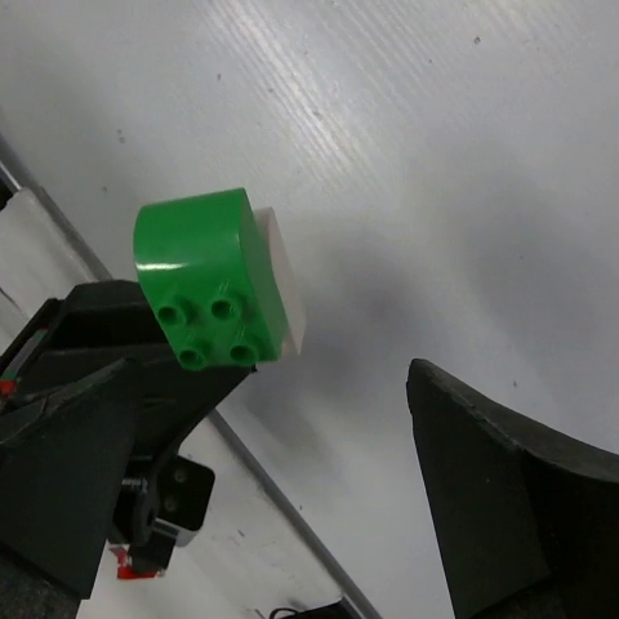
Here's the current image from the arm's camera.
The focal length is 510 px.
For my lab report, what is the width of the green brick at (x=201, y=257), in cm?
3.6 centimeters
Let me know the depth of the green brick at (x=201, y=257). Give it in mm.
133 millimeters
